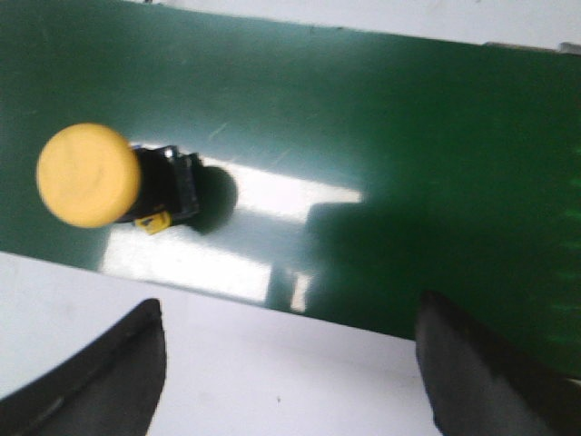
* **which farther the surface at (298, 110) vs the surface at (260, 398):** The surface at (260, 398).
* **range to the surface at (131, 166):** 0.153 m.
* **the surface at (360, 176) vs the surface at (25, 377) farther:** The surface at (25, 377).
